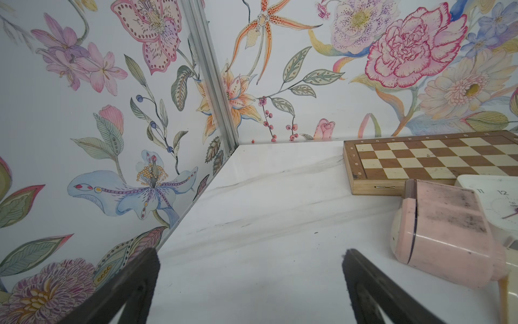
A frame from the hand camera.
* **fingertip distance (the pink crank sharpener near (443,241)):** 18.5 cm
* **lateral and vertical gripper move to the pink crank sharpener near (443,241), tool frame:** Right: 17.0 cm, down: 5.0 cm
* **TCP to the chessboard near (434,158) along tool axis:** 18.5 cm
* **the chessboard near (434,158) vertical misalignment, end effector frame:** Down: 3.7 cm
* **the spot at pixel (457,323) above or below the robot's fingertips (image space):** Below
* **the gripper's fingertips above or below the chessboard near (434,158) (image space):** Below
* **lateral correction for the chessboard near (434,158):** Right: 27.2 cm
